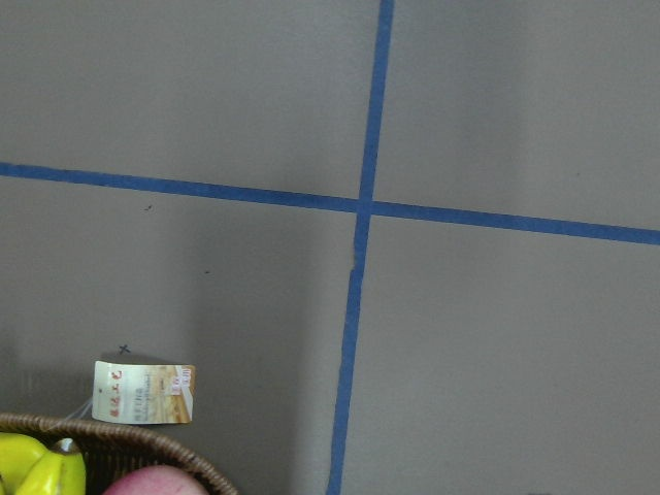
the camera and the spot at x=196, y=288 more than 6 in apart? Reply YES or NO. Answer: YES
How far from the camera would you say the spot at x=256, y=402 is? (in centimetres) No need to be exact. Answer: Roughly 35 cm
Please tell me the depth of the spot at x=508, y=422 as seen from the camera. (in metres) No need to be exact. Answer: Roughly 0.34 m
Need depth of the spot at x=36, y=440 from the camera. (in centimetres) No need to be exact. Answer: Roughly 32 cm
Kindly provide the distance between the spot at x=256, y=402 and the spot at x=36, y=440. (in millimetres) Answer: Roughly 148 mm
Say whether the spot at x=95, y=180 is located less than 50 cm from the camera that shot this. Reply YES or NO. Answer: YES
